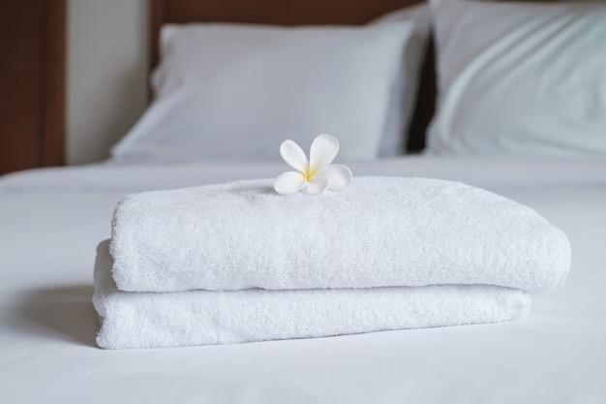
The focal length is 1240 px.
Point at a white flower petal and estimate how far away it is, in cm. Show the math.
Pixel: (322, 151)
Edge pixels: (313, 170), (331, 136)
Size in pixels = √((331 - 313)² + (170 - 136)²) = 38 px
Physical size ≈ 3.7 cm
Depth = focal length · physical size / size in pixels = 1240 · 3.7 / 38 = 120.7 cm
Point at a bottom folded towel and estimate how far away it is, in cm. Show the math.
Pixel: (287, 311)
Edge pixels: (101, 315), (527, 307)
Size in pixels = √((527 - 101)² + (315 - 307)²) = 426 px
Physical size ≈ 36.5 cm
Depth = focal length · physical size / size in pixels = 1240 · 36.5 / 426 = 106.2 cm
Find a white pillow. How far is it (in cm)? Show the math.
Pixel: (266, 92)
Edge pixels: (112, 150), (400, 66)
Size in pixels = √((400 - 112)² + (150 - 66)²) = 300 px
Physical size ≈ 58.1 cm
Depth = focal length · physical size / size in pixels = 1240 · 58.1 / 300 = 240.1 cm
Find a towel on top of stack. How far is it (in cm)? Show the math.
Pixel: (318, 263)
Edge pixels: (98, 274), (566, 247)
Size in pixels = √((566 - 98)² + (274 - 247)²) = 469 px
Physical size ≈ 40.4 cm
Depth = focal length · physical size / size in pixels = 1240 · 40.4 / 469 = 106.8 cm
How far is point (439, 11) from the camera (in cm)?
248.0
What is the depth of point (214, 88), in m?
2.415
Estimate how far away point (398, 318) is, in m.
1.082
